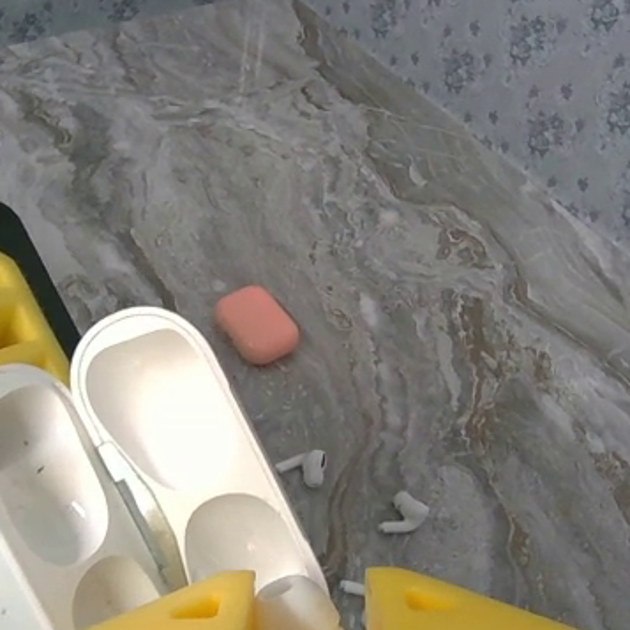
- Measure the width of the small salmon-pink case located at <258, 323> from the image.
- approximately 4.3 centimeters
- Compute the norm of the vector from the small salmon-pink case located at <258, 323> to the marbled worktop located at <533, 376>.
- approximately 21.0 centimeters
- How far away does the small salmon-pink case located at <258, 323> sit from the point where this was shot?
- approximately 47.3 centimeters
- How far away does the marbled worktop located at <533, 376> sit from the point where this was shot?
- approximately 51.3 centimeters
